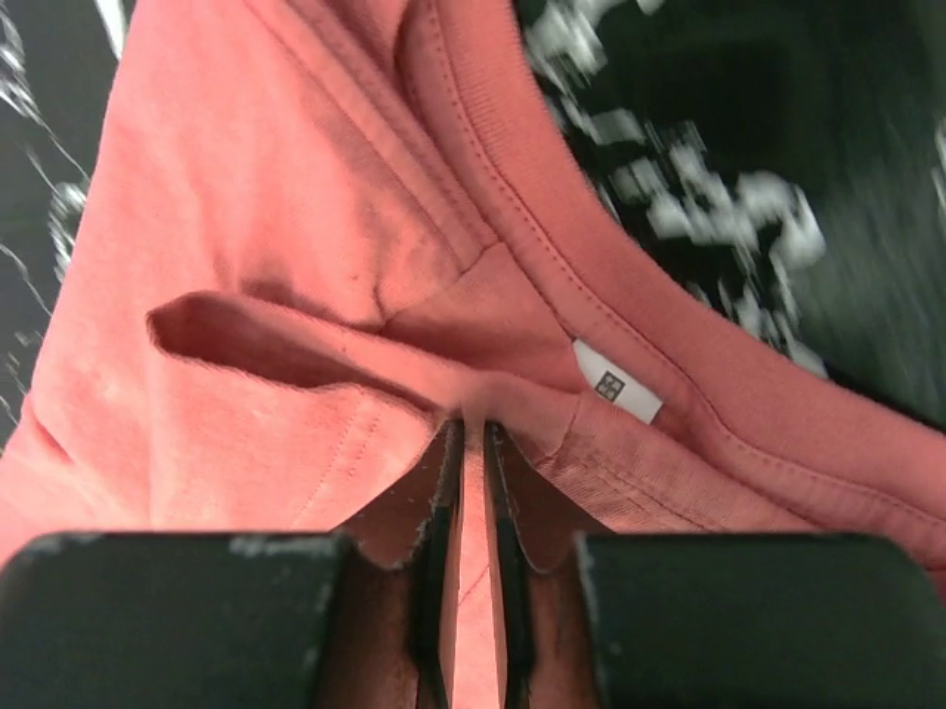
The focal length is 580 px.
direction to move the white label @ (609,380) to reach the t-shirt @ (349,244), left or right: left
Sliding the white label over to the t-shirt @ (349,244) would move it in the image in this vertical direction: up.
